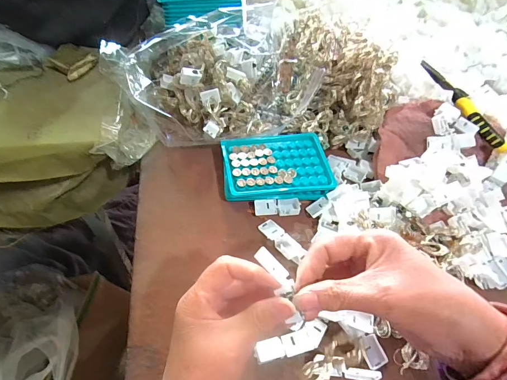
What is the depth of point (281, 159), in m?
0.413
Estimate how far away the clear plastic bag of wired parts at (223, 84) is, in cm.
48.8
